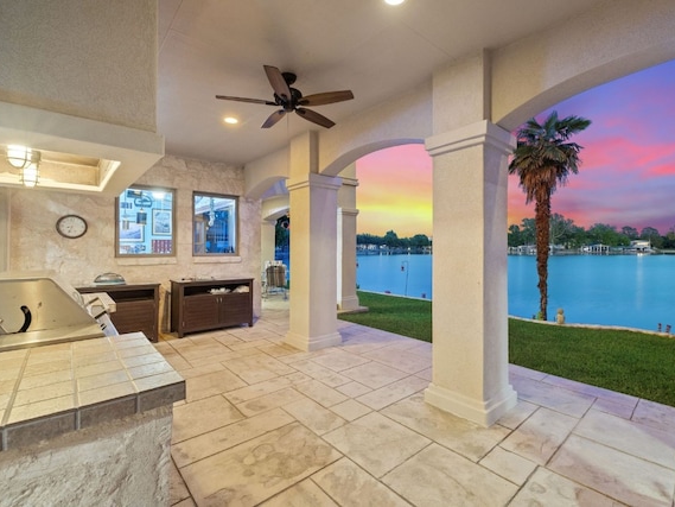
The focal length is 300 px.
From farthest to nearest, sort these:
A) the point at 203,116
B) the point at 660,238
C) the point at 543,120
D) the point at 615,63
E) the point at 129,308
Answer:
the point at 660,238
the point at 543,120
the point at 129,308
the point at 203,116
the point at 615,63

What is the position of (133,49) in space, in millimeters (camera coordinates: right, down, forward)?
(-986, -987, 1489)

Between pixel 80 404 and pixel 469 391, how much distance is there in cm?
272

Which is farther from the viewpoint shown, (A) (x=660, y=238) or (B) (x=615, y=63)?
(A) (x=660, y=238)

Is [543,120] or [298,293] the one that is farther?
[543,120]

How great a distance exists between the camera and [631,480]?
73.8 inches

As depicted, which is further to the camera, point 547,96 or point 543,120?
point 543,120

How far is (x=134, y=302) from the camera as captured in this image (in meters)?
4.86

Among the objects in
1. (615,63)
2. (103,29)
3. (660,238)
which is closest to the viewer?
(103,29)

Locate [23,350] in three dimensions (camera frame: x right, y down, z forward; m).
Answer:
(-1.41, 0.44, 1.39)

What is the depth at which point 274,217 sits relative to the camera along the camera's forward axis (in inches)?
473

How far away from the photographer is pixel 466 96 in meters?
2.67

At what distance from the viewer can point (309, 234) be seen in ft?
14.7

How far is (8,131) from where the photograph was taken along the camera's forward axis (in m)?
1.25

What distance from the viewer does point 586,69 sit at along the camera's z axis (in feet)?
6.96

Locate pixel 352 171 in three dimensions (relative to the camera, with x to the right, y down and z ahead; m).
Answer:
(0.42, -2.17, 8.03)

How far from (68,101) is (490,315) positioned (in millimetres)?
3089

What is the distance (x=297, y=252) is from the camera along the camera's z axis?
4.64 metres

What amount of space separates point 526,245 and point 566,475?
8782 mm

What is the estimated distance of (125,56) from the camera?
1.47m

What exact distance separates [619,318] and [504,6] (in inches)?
394

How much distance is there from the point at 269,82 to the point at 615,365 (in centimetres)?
532

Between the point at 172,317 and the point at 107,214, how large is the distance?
2.05 metres
